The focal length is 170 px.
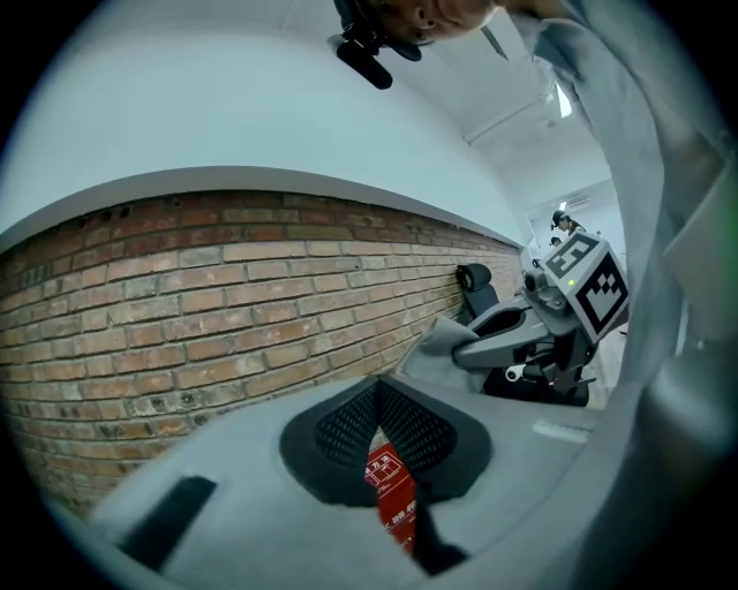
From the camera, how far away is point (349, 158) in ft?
1.587

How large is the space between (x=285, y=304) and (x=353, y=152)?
1.785 ft

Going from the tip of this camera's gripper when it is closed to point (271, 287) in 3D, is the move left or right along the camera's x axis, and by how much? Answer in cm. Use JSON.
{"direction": "left", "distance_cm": 28.2}

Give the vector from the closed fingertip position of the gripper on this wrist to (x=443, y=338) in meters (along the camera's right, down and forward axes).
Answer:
(0.070, -0.003, 0.069)

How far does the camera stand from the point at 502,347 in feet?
0.473

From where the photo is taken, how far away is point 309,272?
0.504 meters

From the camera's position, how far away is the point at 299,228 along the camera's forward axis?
504mm

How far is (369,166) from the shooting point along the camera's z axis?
528 millimetres

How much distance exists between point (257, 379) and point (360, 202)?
0.708 meters

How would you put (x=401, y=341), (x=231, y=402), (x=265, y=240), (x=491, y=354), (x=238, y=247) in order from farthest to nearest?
(x=401, y=341), (x=265, y=240), (x=238, y=247), (x=231, y=402), (x=491, y=354)

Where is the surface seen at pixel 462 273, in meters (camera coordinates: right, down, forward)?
(0.564, -0.115, 1.002)

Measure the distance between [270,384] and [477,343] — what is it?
478 mm

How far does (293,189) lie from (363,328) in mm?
496

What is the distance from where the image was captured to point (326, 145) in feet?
1.443

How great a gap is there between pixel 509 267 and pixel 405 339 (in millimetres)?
2101

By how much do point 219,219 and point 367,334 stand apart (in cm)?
57.4

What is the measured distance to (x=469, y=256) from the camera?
116.8 centimetres

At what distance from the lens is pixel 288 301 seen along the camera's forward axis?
458mm

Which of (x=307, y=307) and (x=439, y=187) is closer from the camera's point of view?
(x=307, y=307)

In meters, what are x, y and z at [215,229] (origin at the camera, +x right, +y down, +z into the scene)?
(-0.426, -0.169, 0.361)

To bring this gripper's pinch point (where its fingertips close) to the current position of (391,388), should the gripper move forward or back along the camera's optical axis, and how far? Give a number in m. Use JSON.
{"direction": "back", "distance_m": 0.020}

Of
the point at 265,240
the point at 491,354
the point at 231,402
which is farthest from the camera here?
the point at 265,240

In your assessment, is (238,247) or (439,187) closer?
(238,247)

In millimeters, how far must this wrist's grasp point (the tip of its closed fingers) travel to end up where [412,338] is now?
622

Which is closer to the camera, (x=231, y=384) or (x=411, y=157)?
(x=231, y=384)

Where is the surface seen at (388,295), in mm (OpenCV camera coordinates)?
(61, 13, 660)

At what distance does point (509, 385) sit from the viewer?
753 millimetres
